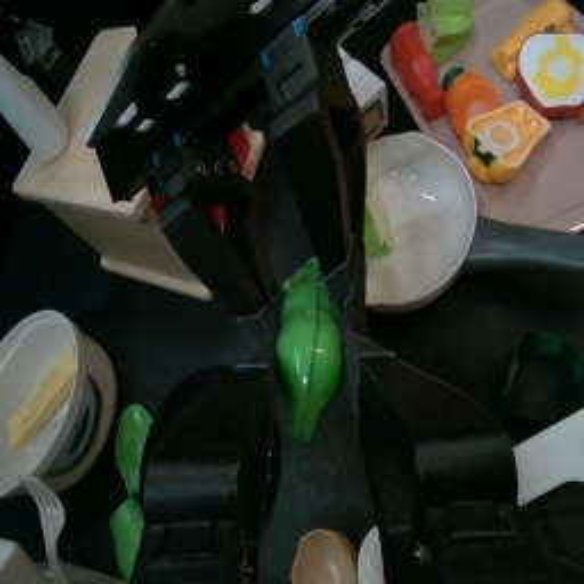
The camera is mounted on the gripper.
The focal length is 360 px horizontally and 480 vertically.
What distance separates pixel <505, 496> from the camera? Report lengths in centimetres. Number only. 6.8
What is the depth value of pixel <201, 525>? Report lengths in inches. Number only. 2.7
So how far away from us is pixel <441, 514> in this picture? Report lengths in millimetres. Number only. 69
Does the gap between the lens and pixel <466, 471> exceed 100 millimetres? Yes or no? no
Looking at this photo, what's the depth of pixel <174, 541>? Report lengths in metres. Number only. 0.069
